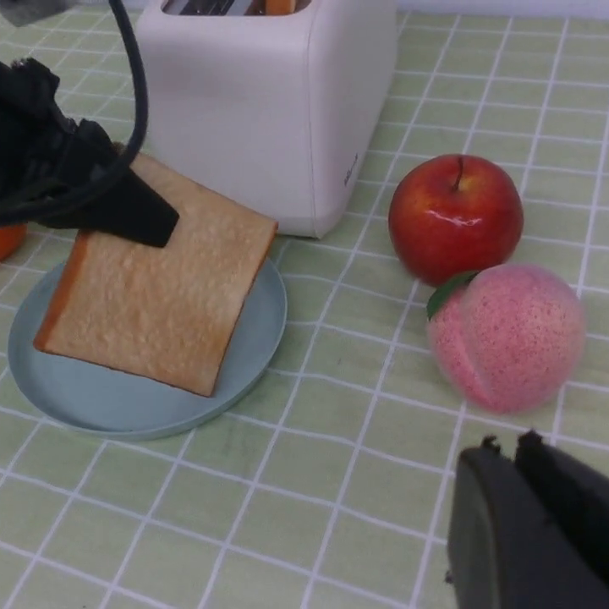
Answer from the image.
Which horizontal direction does the plate near (112, 404) take toward the shiny red apple near (455, 205) in this image, right or left?
1: right
2: left
1
which way does the plate near (112, 404) move in the image to get to the shiny red apple near (455, 205), up or down?
1: up
2: down
1
is the fuzzy pink peach near (507, 324) too wide for a gripper opening of 0.05 metres?
1: Yes
2: No
1
